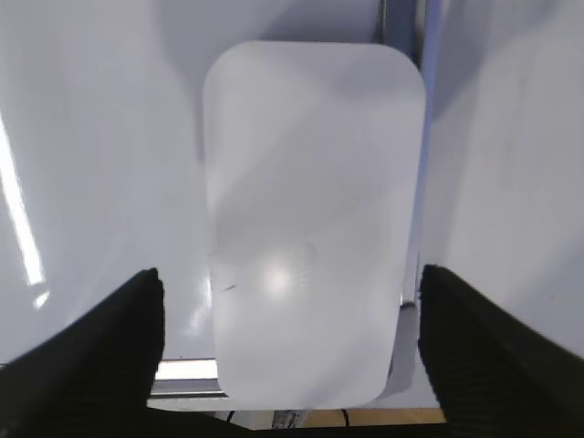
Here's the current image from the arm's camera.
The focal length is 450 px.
1. For my depth test, please say which of the eraser seen at <310, 219> and the point at <518, 272> is the farther object.
[A] the eraser seen at <310, 219>
[B] the point at <518, 272>
B
2. For my depth test, please say which of the point at <528, 208> and the point at <465, 363> is the farther object.
[A] the point at <528, 208>
[B] the point at <465, 363>
A
3. For my depth test, please say which of the point at <526, 104> and the point at <466, 403> is the farther object.
[A] the point at <526, 104>
[B] the point at <466, 403>
A
4. For my depth test, please say which of the point at <530, 131> and the point at <137, 318> is the farther object.
[A] the point at <137, 318>
[B] the point at <530, 131>
B
5. how far the eraser seen at <310, 219> from the point at <530, 131>
[A] 95 mm
[B] 49 mm
A
